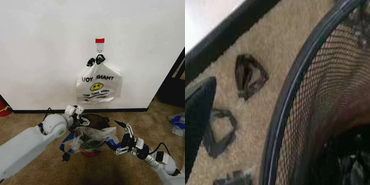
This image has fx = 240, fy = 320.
(1) How far is pixel column 216, row 113 from me, looking through this camera?
Solution: approx. 416 millimetres
(2) Range to pixel column 200, row 73?
Solution: approx. 432 millimetres
(3) What's the camera's distance to pixel column 272, row 31?
Solution: approx. 439 millimetres
(4) distance camera pixel column 241, row 37
Solution: approx. 440 millimetres
(5) Determine the distance from pixel column 200, row 73 to pixel column 265, row 16.
Solution: approx. 140 millimetres
(6) Distance, pixel column 216, row 113 to pixel column 272, row 31?
Solution: approx. 147 millimetres
(7) Depth to pixel column 265, row 16, please.
Solution: approx. 446 millimetres
